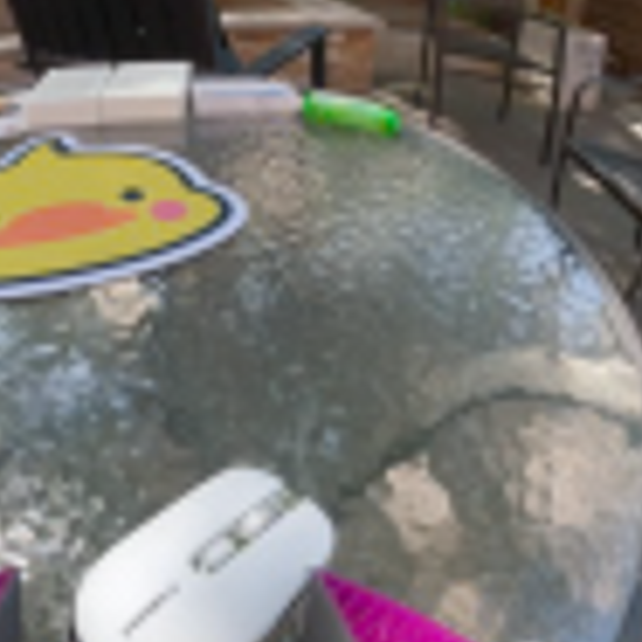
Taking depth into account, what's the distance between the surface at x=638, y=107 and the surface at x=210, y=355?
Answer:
186.1 inches
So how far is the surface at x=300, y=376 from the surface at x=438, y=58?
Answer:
93.9 inches
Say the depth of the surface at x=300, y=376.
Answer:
11.1 inches
